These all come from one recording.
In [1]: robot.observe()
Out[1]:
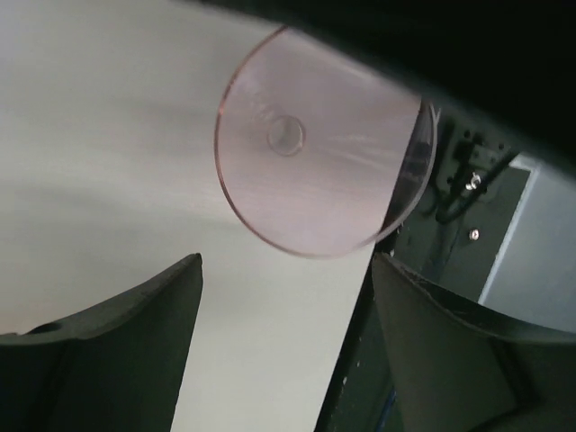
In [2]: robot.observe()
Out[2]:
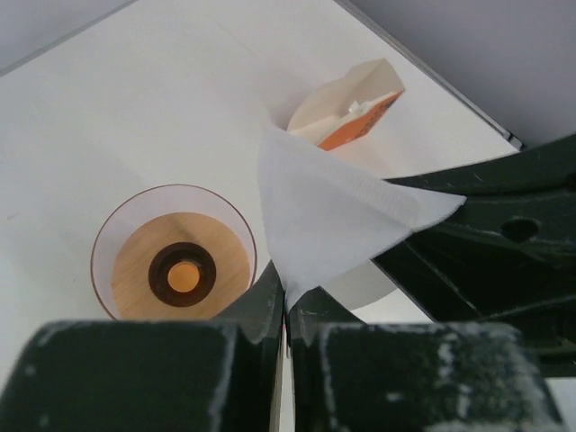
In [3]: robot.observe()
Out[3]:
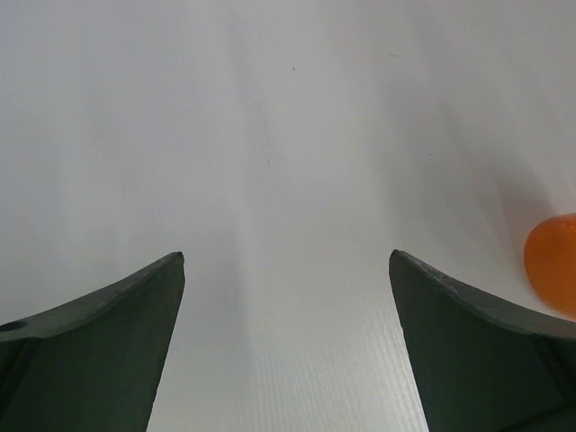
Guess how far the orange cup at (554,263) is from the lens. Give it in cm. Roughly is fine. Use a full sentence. The estimated depth of the orange cup at (554,263) from the camera is 27 cm.
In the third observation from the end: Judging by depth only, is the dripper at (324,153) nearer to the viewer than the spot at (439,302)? no
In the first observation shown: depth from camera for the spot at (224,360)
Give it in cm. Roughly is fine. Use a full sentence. The spot at (224,360) appears at a camera distance of 30 cm.
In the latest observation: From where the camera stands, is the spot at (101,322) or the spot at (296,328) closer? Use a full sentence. Between the spot at (101,322) and the spot at (296,328), the lens is nearest to the spot at (101,322).
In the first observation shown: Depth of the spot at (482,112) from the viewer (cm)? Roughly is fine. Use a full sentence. In camera coordinates, the spot at (482,112) has a depth of 5 cm.
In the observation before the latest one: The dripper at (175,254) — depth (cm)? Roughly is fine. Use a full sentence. The estimated depth of the dripper at (175,254) from the camera is 32 cm.
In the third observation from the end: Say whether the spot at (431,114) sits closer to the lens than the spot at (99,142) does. no
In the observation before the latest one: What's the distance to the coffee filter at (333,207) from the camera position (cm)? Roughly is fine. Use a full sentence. Relative to the camera, the coffee filter at (333,207) sits at a depth of 14 cm.
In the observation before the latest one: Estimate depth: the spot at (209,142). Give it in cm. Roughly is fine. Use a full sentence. The z-distance from the camera to the spot at (209,142) is 52 cm.
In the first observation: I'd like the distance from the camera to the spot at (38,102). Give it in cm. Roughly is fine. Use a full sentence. The camera is separated from the spot at (38,102) by 21 cm.
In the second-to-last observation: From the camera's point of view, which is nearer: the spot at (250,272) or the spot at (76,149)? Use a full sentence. Of the two, the spot at (250,272) and the spot at (76,149), the one nearest the camera is the spot at (250,272).
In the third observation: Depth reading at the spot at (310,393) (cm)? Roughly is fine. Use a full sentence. The spot at (310,393) has a depth from the camera of 24 cm.
